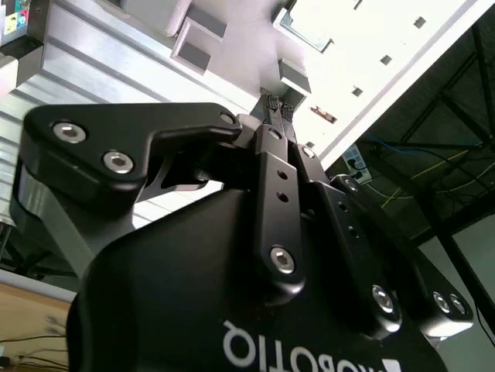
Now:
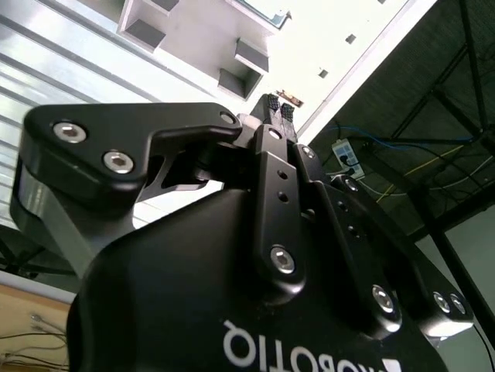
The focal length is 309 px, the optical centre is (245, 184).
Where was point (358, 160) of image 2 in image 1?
[366, 164]
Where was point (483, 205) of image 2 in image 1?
[490, 209]
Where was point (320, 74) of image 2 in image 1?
[354, 92]
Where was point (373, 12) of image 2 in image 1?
[409, 35]
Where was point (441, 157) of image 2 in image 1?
[447, 161]
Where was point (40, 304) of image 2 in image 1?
[57, 307]
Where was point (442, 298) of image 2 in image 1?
on the gripper
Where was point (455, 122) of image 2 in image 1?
[462, 126]
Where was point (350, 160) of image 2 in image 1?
[358, 164]
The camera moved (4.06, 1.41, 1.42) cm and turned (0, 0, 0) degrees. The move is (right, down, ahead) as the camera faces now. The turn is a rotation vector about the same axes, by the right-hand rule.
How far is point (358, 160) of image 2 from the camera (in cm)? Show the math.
In image 1: (366, 164)
Lens distortion: small
Without the rotation = (366, 164) rotated by (0, 0, 0) degrees = (366, 164)
Parallax in x = 366 − 358 = 8 px, too small to triangulate
Depth by eye ≈ 134.7 cm
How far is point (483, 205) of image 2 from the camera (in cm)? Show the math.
In image 1: (490, 209)
Lens distortion: small
Without the rotation = (490, 209) rotated by (0, 0, 0) degrees = (490, 209)
Parallax in x = 490 − 483 = 7 px, too small to triangulate
Depth by eye ≈ 108.4 cm
